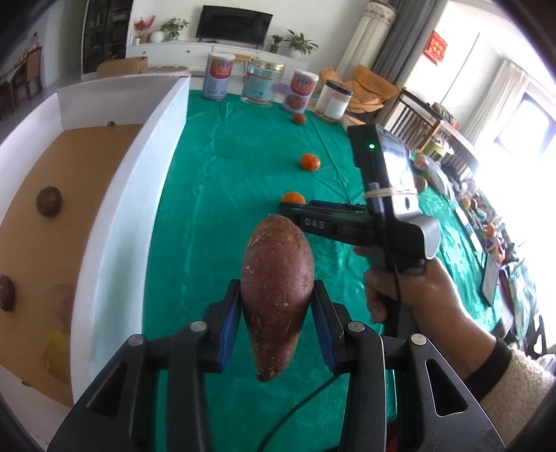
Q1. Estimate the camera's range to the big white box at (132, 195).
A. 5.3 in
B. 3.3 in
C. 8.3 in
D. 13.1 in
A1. A.

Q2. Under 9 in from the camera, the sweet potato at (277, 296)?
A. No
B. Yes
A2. B.

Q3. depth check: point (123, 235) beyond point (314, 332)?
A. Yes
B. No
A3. B.

